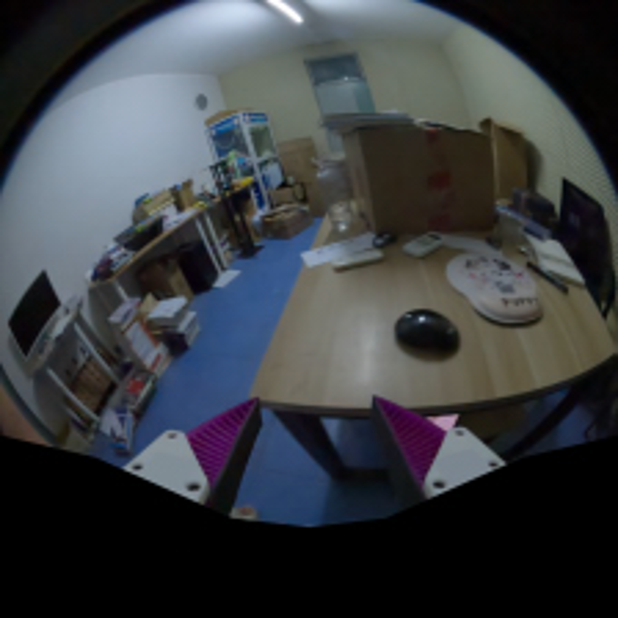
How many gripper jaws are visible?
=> There are two gripper jaws.
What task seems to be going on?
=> Possibly reaching for the mouse
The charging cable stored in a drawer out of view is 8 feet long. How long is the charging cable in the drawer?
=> 8 feet
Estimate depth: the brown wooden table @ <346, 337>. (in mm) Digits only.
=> 378
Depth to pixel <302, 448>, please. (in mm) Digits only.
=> 875
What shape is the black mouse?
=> It is a rounded oval.
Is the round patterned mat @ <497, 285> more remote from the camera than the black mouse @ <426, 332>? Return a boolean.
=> true
